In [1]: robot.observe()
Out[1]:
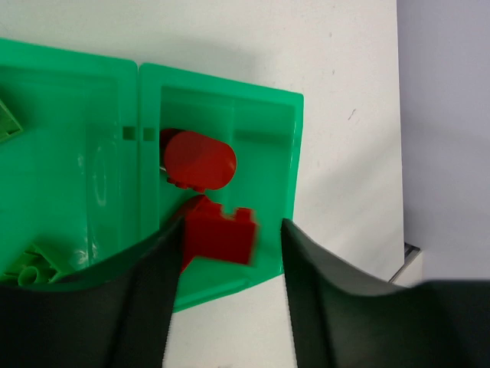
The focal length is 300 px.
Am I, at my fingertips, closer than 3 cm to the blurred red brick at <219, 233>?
yep
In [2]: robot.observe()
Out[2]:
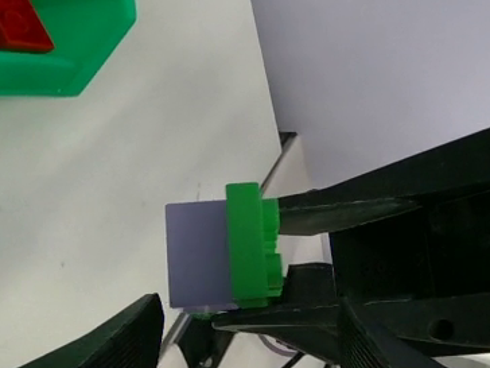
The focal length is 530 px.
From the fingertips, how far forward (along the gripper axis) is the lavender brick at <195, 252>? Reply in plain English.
1.1 cm ahead.
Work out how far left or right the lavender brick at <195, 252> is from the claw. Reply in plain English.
I'd say 1.5 cm left.
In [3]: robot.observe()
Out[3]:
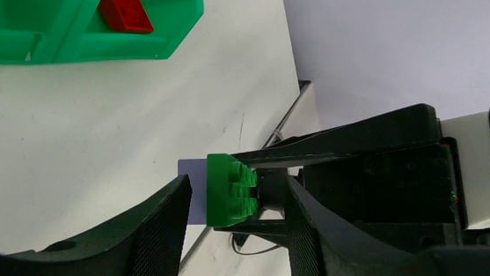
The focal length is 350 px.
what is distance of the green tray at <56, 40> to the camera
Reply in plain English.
I'd say 22.7 cm.
